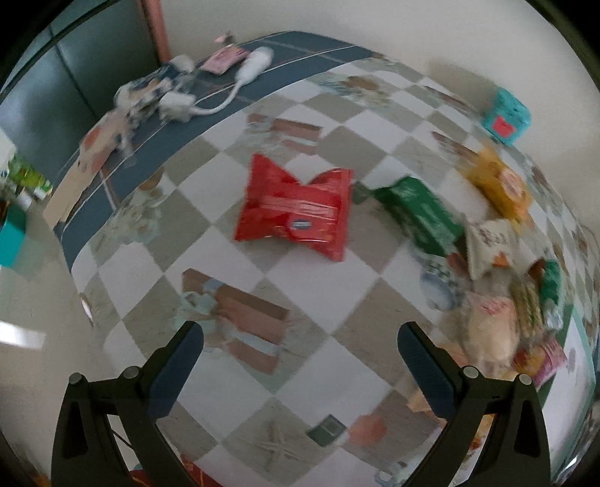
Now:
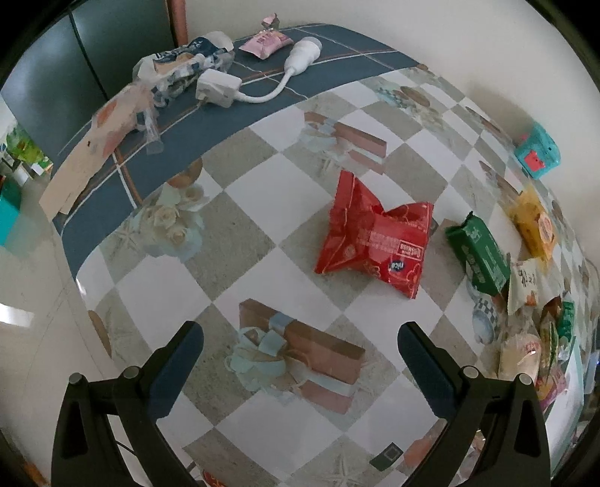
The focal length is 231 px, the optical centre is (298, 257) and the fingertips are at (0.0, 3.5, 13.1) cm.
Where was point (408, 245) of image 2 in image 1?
[313, 205]
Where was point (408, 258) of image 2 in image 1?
[314, 217]
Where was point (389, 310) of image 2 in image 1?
[313, 273]
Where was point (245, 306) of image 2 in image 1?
[186, 275]
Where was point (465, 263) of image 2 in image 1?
[403, 224]
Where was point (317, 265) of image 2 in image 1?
[236, 234]
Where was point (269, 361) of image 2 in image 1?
[203, 320]
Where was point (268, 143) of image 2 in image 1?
[213, 146]
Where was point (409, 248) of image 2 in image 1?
[313, 207]
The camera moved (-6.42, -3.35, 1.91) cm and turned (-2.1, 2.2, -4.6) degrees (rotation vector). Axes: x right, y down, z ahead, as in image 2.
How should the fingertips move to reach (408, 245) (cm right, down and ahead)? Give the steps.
Same point in image 1: (313, 205)
Lens distortion: too large to triangulate
Depth ≈ 13.7 cm
Right of the camera ≈ 7.1 cm
Down from the camera ≈ -0.8 cm
Offset = (right, down, depth) − fingertips = (7.1, -0.8, 13.7) − (0.0, 3.5, 13.1) = (7.1, -4.3, 0.6) cm
Between the fingers? no
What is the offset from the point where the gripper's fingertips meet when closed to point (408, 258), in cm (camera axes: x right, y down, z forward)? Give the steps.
Same point in image 1: (314, 217)
Lens distortion: too large to triangulate
Depth ≈ 13.9 cm
Right of the camera ≈ 7.2 cm
Down from the camera ≈ 0.1 cm
Offset = (right, down, depth) − fingertips = (7.2, 0.1, 13.9) − (0.0, 3.5, 13.1) = (7.2, -3.4, 0.8) cm
Between the fingers? no
